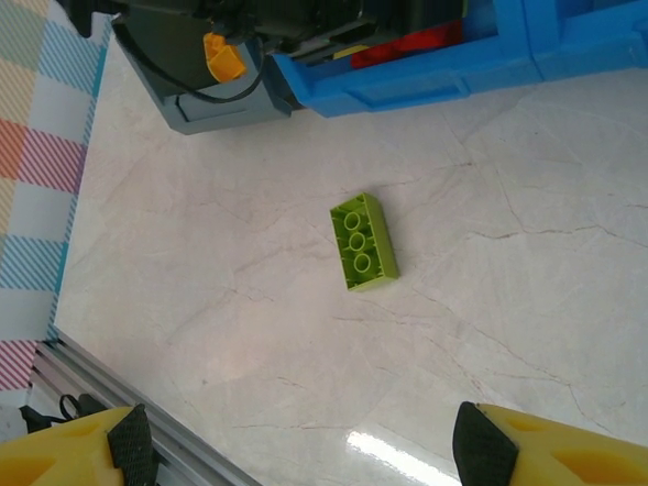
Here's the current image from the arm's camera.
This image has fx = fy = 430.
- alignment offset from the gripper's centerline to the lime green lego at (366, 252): right: 1.9 inches; down: 2.0 inches
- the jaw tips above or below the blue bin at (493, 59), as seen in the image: below
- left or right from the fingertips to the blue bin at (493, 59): right
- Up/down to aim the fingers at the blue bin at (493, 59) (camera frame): up
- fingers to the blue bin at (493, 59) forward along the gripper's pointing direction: 7.1 inches
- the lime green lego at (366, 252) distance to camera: 11.8 inches
